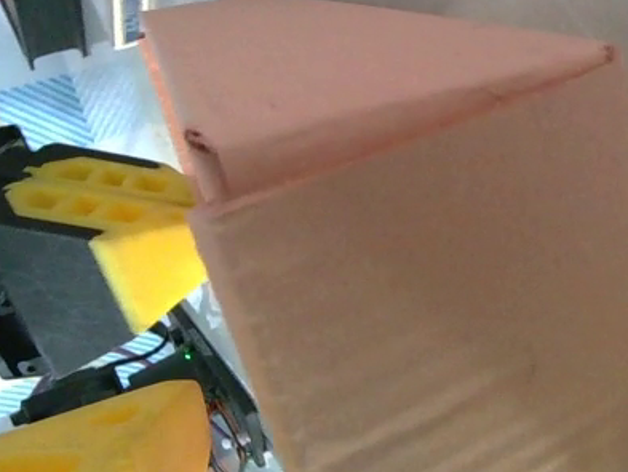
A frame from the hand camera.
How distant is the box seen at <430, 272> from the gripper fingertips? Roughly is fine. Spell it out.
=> Forty millimetres
